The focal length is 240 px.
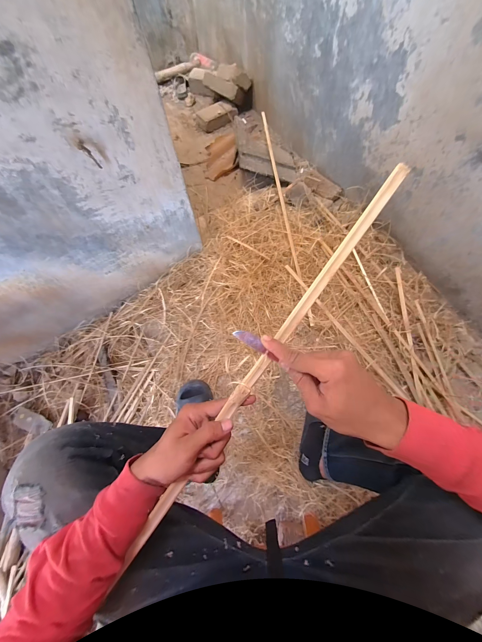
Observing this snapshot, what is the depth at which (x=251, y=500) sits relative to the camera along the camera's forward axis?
73.5 cm

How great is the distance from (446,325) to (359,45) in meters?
0.964

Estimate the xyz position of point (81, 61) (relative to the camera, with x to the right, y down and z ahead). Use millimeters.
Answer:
(-266, -434, 402)

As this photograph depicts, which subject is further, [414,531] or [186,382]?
[186,382]

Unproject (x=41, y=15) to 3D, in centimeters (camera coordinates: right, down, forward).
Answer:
(-28.7, -43.8, 34.6)

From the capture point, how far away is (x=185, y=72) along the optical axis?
4.490 ft

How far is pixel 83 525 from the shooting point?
0.936ft

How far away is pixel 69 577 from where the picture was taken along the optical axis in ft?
0.878

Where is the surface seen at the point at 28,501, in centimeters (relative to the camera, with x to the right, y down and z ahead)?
(-26.5, 22.5, 30.1)

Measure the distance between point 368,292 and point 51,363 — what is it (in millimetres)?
1204

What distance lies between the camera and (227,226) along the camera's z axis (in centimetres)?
100.9

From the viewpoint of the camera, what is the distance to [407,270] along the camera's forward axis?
37.73 inches

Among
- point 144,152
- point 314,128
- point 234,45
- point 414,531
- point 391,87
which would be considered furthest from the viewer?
point 234,45

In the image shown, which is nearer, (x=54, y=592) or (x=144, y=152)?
(x=54, y=592)

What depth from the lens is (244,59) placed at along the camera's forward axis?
1216 mm

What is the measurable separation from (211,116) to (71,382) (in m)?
1.442

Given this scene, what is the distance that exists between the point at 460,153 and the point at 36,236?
1.150 metres

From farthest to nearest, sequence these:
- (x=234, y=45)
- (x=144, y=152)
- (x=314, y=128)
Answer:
(x=234, y=45)
(x=314, y=128)
(x=144, y=152)

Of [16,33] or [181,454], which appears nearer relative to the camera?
[181,454]

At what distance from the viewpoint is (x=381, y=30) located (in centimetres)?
69.7

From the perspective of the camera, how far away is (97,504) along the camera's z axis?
291mm

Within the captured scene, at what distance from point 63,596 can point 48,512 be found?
0.286 ft

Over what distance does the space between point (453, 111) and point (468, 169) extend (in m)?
0.157
